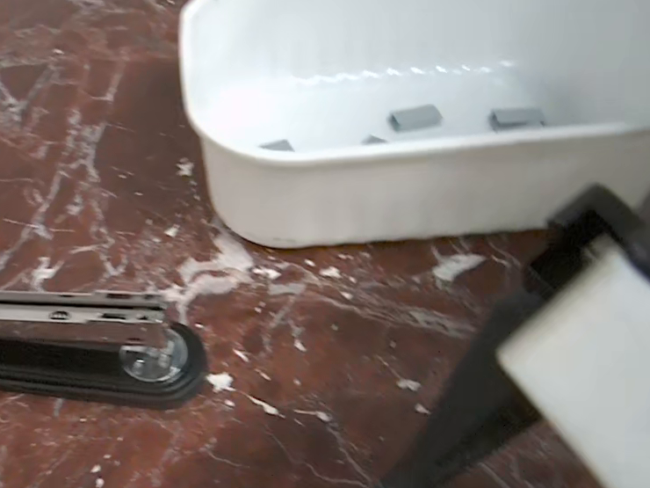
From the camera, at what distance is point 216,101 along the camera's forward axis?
0.371 m

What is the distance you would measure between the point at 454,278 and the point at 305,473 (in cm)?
12.6

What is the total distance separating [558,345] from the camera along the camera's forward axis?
0.089m

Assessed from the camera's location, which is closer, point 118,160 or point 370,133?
point 118,160

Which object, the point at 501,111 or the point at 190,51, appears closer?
the point at 190,51

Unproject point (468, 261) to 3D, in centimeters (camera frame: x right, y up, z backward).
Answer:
(6.7, -1.0, -32.5)

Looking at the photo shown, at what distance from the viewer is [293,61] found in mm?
401

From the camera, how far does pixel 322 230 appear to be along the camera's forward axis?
30.3cm

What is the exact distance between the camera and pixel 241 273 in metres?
0.303

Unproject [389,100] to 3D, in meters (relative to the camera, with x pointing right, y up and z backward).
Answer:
(0.033, 0.080, -0.404)

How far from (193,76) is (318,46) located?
4.54 inches

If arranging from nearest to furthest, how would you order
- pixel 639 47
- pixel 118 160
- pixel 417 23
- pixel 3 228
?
pixel 3 228, pixel 118 160, pixel 639 47, pixel 417 23

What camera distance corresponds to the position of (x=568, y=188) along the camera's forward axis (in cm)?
31.9

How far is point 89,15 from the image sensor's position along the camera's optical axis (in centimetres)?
46.8

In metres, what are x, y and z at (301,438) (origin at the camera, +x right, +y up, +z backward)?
(-0.010, -0.076, -0.245)

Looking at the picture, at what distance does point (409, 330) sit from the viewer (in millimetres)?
291

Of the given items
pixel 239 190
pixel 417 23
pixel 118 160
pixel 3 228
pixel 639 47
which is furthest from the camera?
pixel 417 23

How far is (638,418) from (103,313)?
0.664 ft

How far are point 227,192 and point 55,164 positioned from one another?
0.424 feet

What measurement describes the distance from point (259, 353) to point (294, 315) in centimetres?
2.7

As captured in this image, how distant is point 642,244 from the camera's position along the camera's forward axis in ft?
0.285

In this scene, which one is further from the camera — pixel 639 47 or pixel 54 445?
pixel 639 47

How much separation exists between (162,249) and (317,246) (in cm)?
8.1
